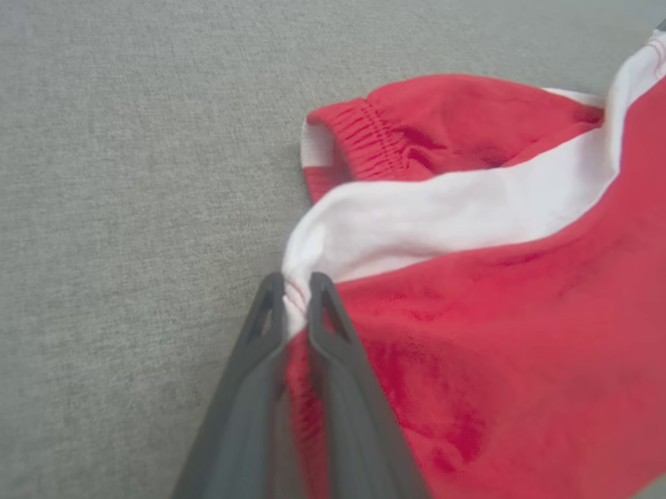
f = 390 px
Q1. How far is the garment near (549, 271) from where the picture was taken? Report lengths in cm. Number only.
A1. 16.1

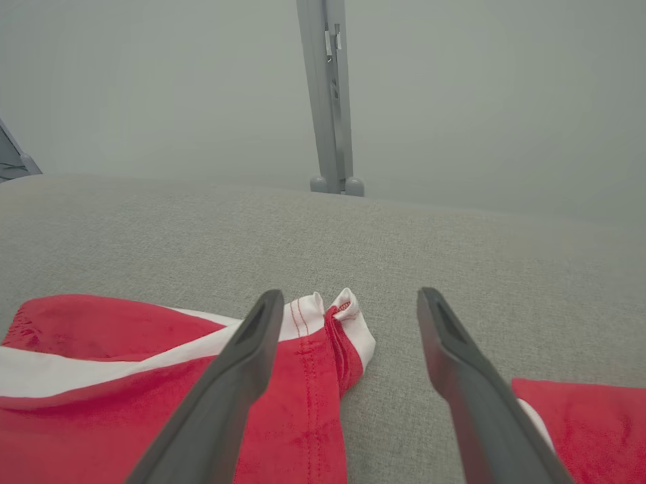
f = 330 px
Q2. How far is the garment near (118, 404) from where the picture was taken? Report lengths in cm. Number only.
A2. 19.4

